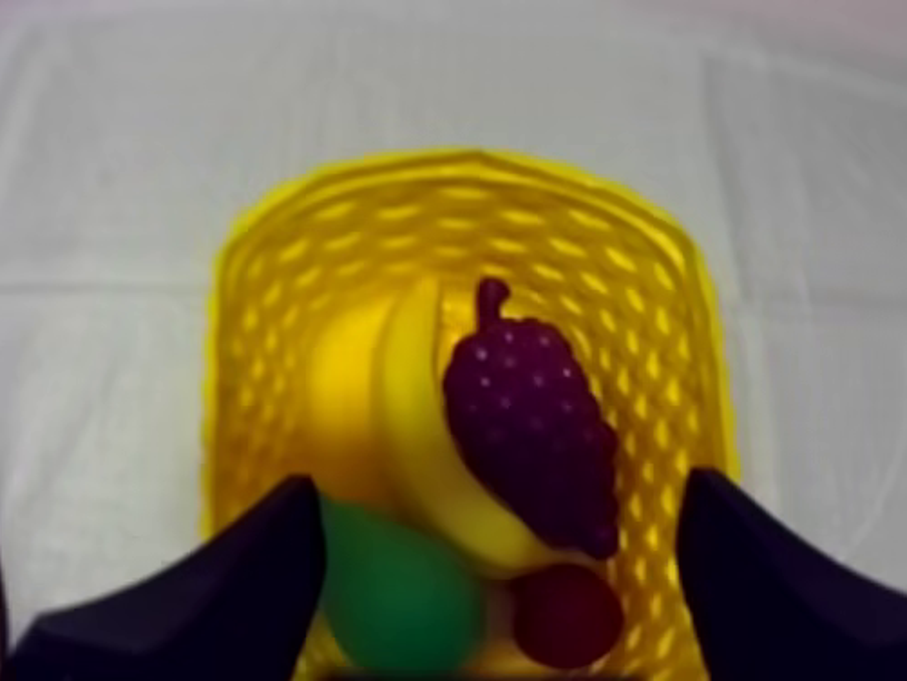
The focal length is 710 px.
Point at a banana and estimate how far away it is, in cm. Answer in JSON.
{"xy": [417, 408], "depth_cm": 28.4}
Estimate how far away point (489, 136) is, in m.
0.377
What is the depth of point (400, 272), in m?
0.316
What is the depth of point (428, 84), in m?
0.382
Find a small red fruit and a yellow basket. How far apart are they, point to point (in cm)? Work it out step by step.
Small red fruit: at (567, 613), depth ≈ 26.9 cm
Yellow basket: at (444, 174), depth ≈ 25.6 cm
Gap across the image ≈ 17.7 cm
Depth gap = 26.9 − 25.6 = 1.3 cm
Total distance = √(gap across the image² + depth gap²) = √(17.7² + 1.3²) = 17.7 cm
